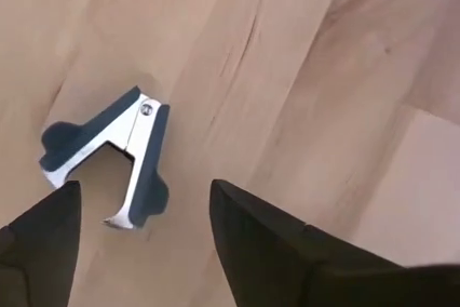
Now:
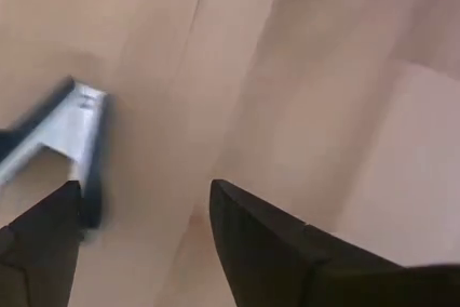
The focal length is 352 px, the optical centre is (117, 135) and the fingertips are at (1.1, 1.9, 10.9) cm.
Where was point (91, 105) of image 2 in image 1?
[152, 113]
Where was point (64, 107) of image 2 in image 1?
[130, 112]
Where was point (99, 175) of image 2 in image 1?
[156, 174]
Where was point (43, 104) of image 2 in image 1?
[113, 108]
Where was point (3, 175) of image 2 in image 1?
[74, 165]
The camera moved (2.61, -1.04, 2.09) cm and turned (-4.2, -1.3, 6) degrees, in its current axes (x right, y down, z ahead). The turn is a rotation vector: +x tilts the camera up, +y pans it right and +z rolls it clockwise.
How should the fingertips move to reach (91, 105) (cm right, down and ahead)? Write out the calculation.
Match in image 1: (152, 113)
Lens distortion: small
With the camera's turn undone = (152, 113) rotated by (4.2, 1.3, -6) degrees = (156, 83)
Disparity in x = 156 - 91 = 65 px
Pixels from centre = 156 - 117 = 39 px
Depth = (focal length * move right - pixels from centre * move ahead) / disparity = (352 * 2.61 - 39 * 2.09) / 65 = (918.72 - 81.51) / 65 = 837.21 / 65 = 12.9 cm
Right of the camera = (x - centre x) * depth / focal length = (91 - 117) * 12.9 / 352 = -1.0 cm
Down from the camera = (y - centre y) * depth / focal length = (105 - 135) * 12.9 / 352 = -1.1 cm
From the fingertips = (right, down, depth) - fingertips = (-1.0, -1.1, 12.9) - (1.1, 1.9, 10.9) = (-2.1, -3.0, 2.0) cm
Between the fingers? no
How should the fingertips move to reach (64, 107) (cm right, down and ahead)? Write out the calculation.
Match in image 1: (130, 112)
Lens distortion: small
With the camera's turn undone = (130, 112) rotated by (4.2, 1.3, -6) degrees = (134, 84)
Disparity in x = 134 - 64 = 70 px
Pixels from centre = 134 - 117 = 17 px
Depth = (focal length * move right - pixels from centre * move ahead) / disparity = (352 * 2.61 - 17 * 2.09) / 70 = (918.72 - 35.53) / 70 = 883.19 / 70 = 12.6 cm
Right of the camera = (x - centre x) * depth / focal length = (64 - 117) * 12.6 / 352 = -1.9 cm
Down from the camera = (y - centre y) * depth / focal length = (107 - 135) * 12.6 / 352 = -1.0 cm
From the fingertips = (right, down, depth) - fingertips = (-1.9, -1.0, 12.6) - (1.1, 1.9, 10.9) = (-3.0, -2.9, 1.7) cm
Between the fingers? no
